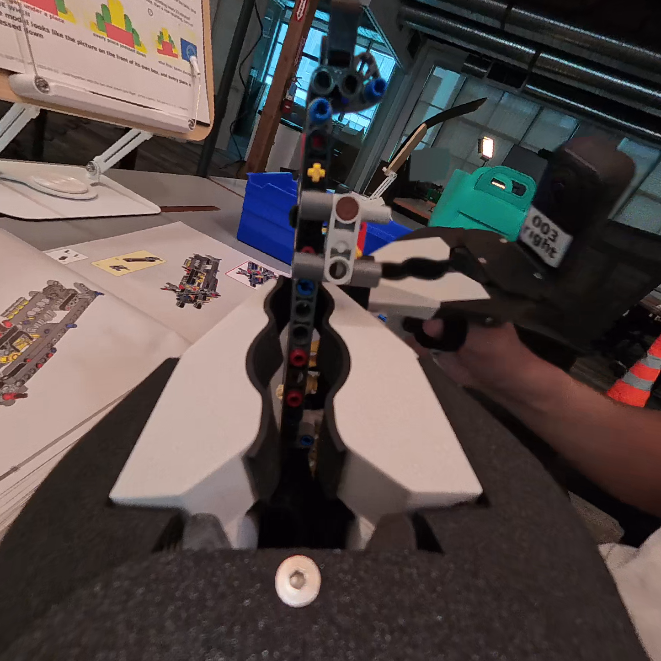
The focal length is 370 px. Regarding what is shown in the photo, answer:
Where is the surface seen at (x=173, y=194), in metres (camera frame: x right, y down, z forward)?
(-0.288, -0.248, 0.646)

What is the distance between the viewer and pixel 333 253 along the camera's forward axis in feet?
0.33

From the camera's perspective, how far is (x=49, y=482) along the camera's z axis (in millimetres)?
63

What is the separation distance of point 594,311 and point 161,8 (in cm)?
126.9

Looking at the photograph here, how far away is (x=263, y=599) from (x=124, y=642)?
0.02 m

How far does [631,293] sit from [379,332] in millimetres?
1309

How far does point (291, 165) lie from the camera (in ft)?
15.87

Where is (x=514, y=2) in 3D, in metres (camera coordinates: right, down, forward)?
(2.076, -3.744, 4.323)

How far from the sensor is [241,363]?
0.09 meters

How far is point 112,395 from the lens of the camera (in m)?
0.23

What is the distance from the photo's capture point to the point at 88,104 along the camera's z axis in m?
0.34

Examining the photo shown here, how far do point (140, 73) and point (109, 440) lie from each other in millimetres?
496

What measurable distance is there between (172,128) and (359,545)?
20.28 inches

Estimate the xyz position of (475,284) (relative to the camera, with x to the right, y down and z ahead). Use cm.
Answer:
(9.7, -3.1, 25.6)

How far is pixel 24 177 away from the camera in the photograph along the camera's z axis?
0.43 metres

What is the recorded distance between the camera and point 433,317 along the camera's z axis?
0.24 metres

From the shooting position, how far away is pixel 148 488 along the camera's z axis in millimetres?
63
